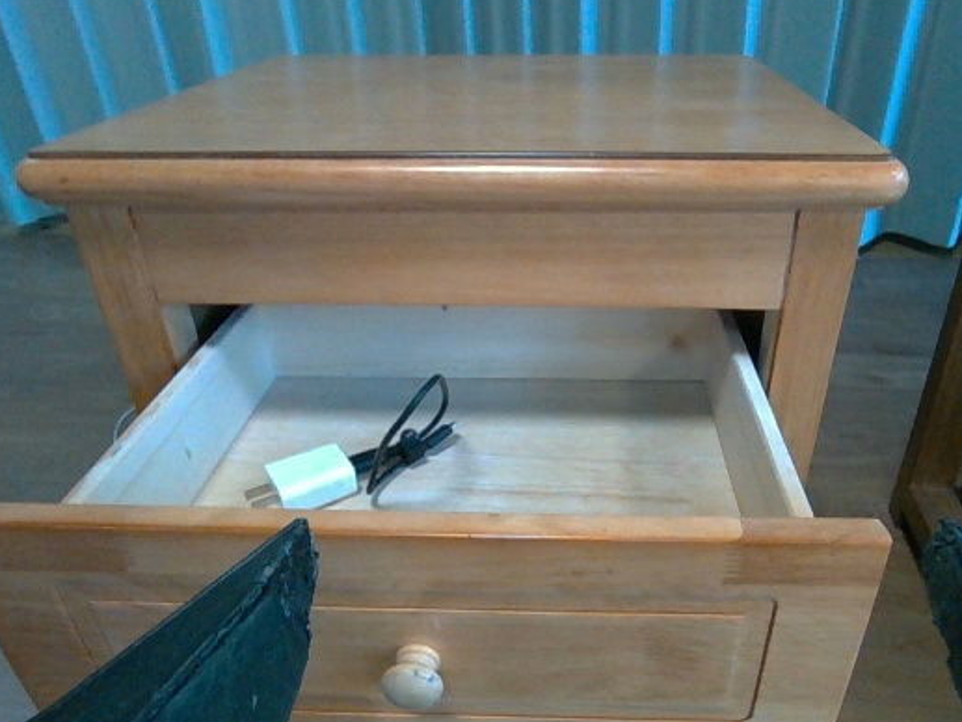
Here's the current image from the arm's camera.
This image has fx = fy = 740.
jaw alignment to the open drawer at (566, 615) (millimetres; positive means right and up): (0, -166)
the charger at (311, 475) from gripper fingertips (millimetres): 376
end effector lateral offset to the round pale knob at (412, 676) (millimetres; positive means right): -62
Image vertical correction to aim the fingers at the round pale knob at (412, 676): down
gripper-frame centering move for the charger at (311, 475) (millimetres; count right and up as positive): (-149, -206)
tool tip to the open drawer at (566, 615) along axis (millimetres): 135
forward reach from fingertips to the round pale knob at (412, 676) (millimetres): 120
